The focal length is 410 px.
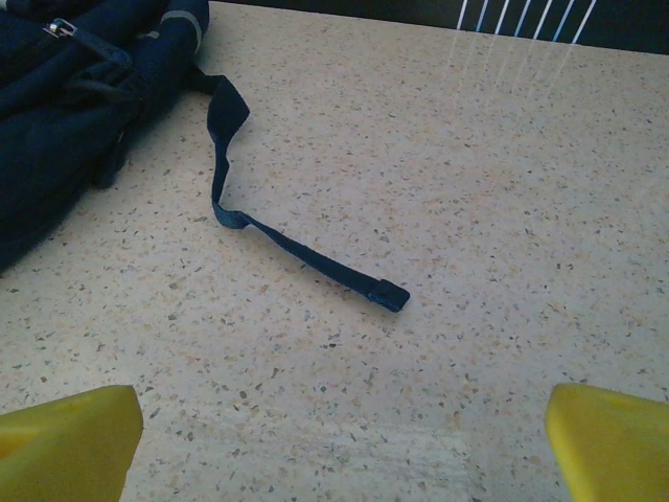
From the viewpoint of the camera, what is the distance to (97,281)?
19.7 centimetres

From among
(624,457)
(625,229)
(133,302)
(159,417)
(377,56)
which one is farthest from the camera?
(377,56)

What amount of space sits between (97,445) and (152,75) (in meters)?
0.235

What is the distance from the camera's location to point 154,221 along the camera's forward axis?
223 mm

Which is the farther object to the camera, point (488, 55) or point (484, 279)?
point (488, 55)

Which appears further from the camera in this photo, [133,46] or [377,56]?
[377,56]

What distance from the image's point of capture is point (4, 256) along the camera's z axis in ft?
0.637

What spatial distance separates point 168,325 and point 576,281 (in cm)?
20.5

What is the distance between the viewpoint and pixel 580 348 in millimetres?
189

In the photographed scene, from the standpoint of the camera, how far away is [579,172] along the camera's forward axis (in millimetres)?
271

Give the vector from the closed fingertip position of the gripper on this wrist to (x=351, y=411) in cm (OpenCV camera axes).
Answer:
(0.5, 2.9, 7.3)

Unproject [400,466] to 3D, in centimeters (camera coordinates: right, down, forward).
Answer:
(2.5, 8.0, 15.4)

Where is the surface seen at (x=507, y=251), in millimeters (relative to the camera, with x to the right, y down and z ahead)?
(94, -2, 224)

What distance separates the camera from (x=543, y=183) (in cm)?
26.1

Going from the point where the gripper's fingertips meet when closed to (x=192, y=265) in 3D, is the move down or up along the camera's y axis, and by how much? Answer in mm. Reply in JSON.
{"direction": "up", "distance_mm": 30}

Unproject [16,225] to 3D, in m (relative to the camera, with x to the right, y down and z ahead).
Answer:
(-0.153, -0.014, 0.193)

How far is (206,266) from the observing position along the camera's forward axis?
20.6cm

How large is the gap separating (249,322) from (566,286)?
0.532 feet

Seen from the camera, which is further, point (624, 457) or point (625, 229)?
point (625, 229)

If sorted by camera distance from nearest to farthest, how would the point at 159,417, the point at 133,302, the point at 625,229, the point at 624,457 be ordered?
the point at 624,457 → the point at 159,417 → the point at 133,302 → the point at 625,229

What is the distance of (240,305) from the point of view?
0.194 metres

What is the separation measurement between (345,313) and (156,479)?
10.0 cm

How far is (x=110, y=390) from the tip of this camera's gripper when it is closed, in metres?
0.050

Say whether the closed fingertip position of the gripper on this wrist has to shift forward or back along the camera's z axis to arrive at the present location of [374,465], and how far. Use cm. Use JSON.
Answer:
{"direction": "forward", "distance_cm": 6.1}

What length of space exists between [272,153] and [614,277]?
211 mm

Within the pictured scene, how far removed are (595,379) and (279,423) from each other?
0.139 metres

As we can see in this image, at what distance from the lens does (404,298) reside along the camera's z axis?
0.640ft
